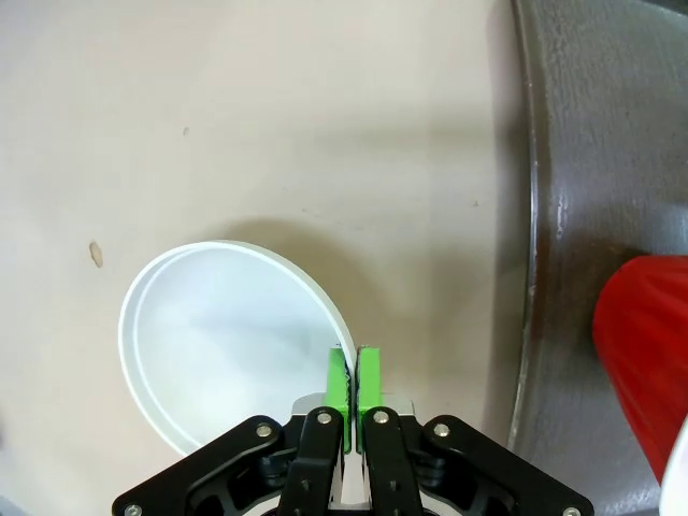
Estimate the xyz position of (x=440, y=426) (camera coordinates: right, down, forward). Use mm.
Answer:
(25, 43, 98)

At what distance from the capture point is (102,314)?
8.53 inches

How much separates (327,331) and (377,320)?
3.2 cm

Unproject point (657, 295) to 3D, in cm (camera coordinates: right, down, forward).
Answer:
(11.0, 1.0, 10.8)

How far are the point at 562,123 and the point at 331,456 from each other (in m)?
0.165

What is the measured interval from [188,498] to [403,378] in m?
0.136

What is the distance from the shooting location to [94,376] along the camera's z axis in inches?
9.09

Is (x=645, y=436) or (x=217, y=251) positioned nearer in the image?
(x=645, y=436)

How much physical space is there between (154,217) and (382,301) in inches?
5.15

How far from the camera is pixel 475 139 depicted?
16.3 cm

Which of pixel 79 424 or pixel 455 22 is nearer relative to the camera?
pixel 455 22

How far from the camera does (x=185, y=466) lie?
3.25 inches

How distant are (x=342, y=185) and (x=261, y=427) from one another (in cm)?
11.5

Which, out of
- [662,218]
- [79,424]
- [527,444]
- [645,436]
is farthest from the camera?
[79,424]

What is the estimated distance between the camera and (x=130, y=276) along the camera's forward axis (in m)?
0.207

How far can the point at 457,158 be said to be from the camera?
0.544ft

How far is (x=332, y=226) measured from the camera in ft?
0.595

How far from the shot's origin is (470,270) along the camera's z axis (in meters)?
0.176

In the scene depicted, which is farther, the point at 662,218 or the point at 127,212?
the point at 127,212

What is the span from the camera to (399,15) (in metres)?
0.155

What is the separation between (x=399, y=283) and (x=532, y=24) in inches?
5.57

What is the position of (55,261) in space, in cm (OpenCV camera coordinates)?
(-20.3, -0.3, 21.6)

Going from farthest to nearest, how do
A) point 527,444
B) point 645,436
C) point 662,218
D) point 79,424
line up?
point 79,424, point 527,444, point 662,218, point 645,436
